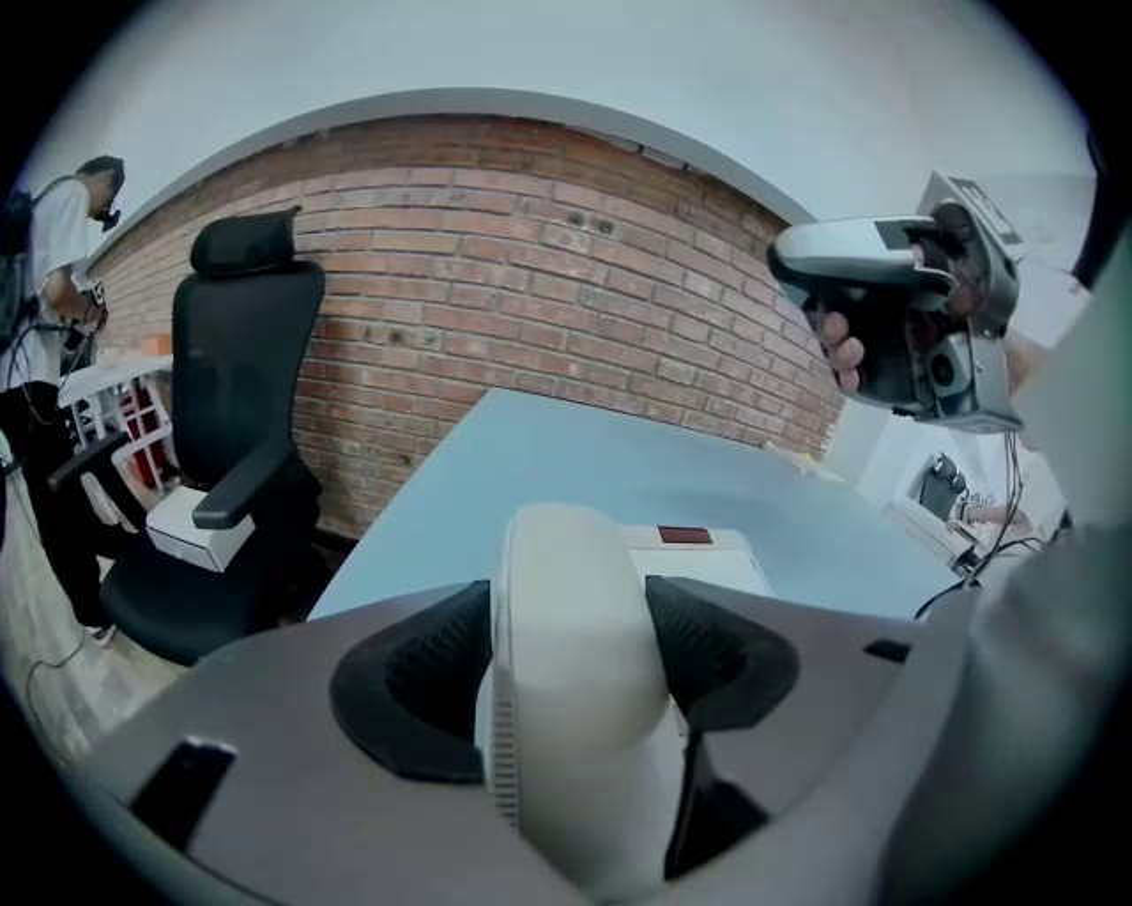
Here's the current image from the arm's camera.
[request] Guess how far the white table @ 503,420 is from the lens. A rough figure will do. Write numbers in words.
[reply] forty-eight centimetres
